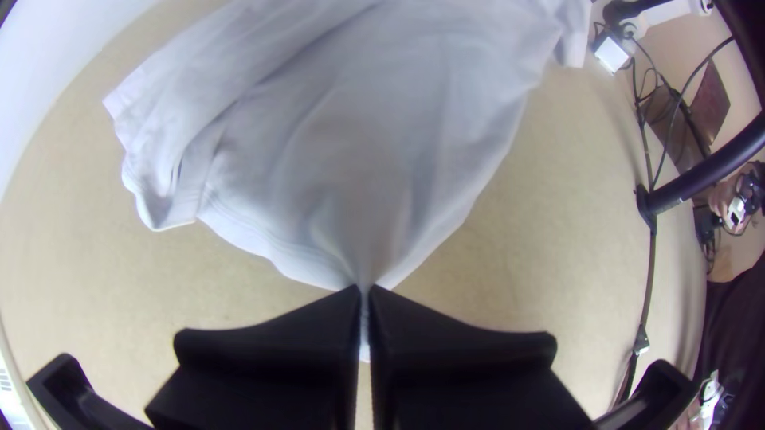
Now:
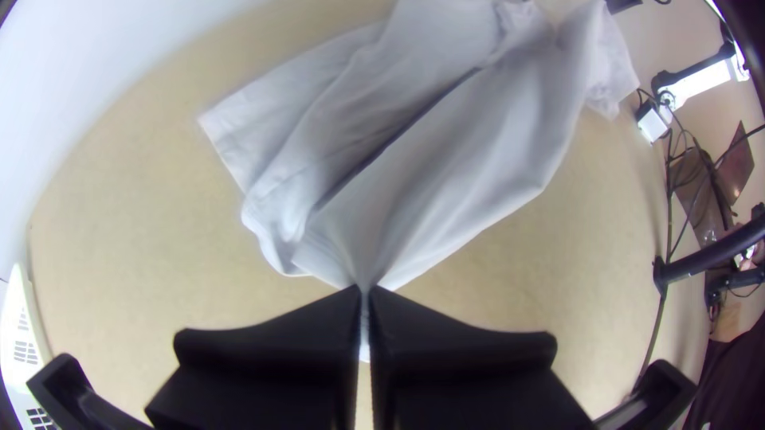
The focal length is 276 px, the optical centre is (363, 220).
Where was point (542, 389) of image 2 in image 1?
on the gripper
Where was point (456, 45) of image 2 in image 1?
out of view
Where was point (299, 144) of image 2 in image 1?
[173, 94]
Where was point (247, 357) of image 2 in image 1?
on the gripper
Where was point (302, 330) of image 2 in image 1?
on the gripper
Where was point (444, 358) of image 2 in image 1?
on the gripper
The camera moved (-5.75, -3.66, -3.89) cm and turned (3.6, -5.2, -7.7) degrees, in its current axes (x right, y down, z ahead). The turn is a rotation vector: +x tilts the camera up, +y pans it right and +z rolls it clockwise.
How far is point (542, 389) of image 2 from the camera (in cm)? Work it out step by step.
In image 1: it moves with the camera, so can't triangulate
Depth ≈ 3.3 cm
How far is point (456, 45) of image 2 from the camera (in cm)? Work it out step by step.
In image 1: out of view, so can't triangulate
Depth ≈ 26.9 cm
